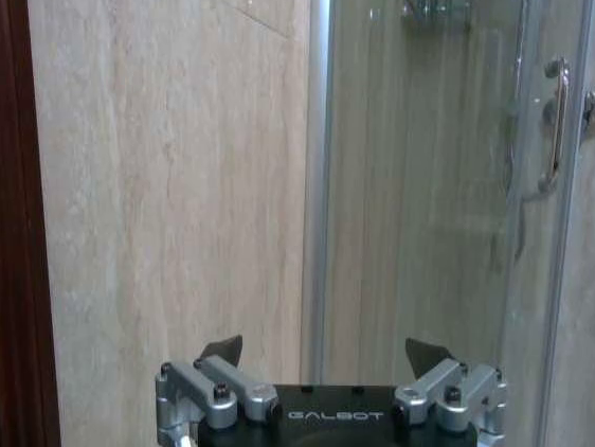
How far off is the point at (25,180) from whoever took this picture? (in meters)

~0.306 m

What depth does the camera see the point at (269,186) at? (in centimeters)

~62.5 cm

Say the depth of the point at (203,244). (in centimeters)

~50.4 cm

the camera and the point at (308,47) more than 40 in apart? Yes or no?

no

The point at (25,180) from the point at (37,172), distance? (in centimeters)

~1.0 cm

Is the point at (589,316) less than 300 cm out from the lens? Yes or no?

yes

